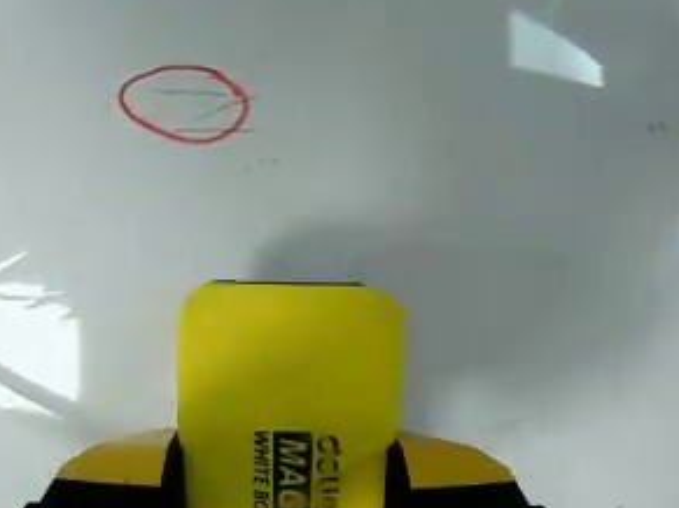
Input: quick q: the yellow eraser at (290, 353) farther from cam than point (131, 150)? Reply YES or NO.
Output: NO
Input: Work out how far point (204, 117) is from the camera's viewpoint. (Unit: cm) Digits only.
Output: 14.7
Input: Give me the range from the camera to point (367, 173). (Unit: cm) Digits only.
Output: 15.6
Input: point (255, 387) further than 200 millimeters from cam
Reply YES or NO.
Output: NO
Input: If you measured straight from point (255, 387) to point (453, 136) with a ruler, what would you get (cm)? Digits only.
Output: 11.0
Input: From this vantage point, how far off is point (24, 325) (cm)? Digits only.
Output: 13.9
